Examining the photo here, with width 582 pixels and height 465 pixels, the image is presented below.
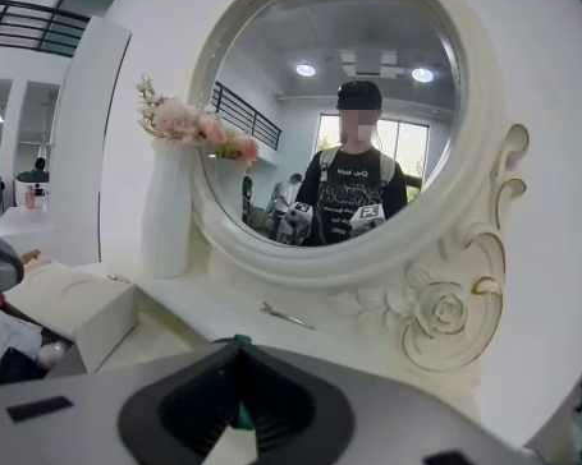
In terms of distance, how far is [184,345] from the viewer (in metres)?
0.25

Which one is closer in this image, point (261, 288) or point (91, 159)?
point (261, 288)

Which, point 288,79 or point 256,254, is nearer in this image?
point 256,254

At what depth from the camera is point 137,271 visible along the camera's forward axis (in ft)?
0.90

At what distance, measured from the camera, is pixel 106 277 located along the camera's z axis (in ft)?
0.77

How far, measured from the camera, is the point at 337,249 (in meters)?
0.24

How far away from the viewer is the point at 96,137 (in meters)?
0.61

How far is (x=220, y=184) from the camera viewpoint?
378 millimetres

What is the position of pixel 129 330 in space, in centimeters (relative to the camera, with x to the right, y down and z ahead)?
(-26.3, 16.2, 22.5)

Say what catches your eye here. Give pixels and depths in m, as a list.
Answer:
- box [74,311]: 0.144 m

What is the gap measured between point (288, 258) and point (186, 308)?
0.527ft

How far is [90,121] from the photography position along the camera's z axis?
560 millimetres

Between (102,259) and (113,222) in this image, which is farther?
(102,259)

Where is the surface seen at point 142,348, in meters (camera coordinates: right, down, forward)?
(-0.224, 0.179, 0.210)

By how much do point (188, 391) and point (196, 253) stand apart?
33.4 cm

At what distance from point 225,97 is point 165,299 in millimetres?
4414

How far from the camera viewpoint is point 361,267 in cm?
22.5

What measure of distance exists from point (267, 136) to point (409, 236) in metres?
4.70
